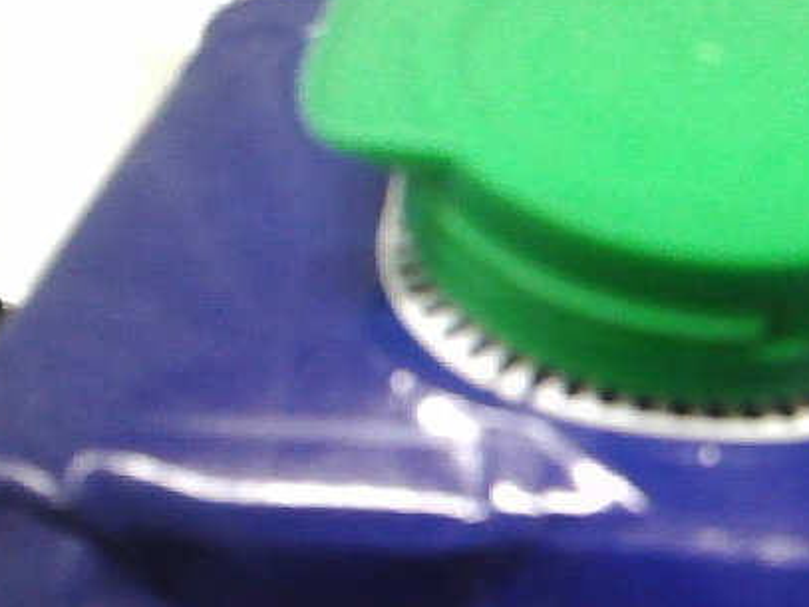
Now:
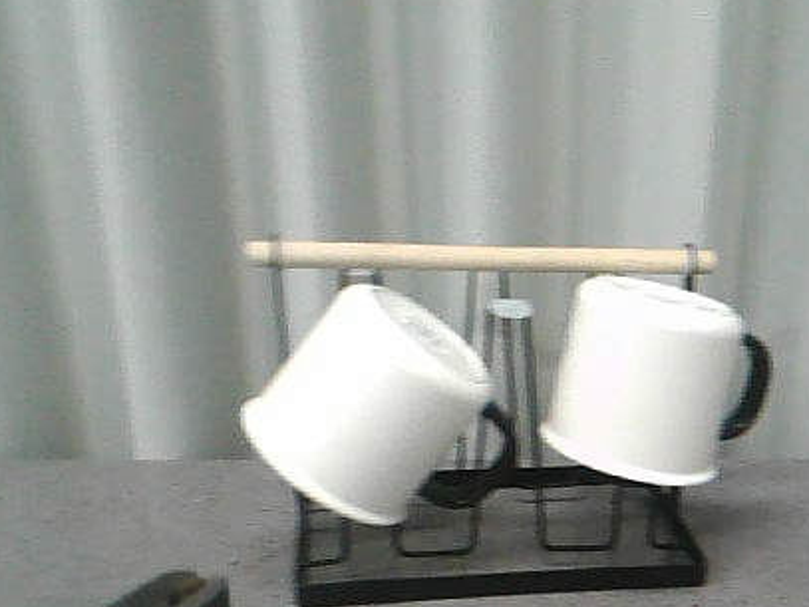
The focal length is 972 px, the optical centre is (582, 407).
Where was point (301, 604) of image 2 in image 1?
out of view
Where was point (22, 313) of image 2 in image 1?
out of view
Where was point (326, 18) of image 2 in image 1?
out of view
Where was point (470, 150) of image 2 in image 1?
out of view
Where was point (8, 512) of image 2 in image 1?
out of view
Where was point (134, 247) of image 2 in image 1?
out of view
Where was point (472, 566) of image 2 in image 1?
out of view
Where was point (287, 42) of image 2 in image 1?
out of view
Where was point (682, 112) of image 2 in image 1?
out of view
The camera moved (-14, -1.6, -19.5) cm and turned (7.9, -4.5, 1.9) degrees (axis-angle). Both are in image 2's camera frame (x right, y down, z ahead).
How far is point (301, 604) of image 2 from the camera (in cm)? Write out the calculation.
Match in image 1: out of view, so can't triangulate
Depth ≈ 51.8 cm
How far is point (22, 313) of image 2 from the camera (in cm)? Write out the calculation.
Match in image 1: out of view, so can't triangulate
Depth ≈ 64.4 cm
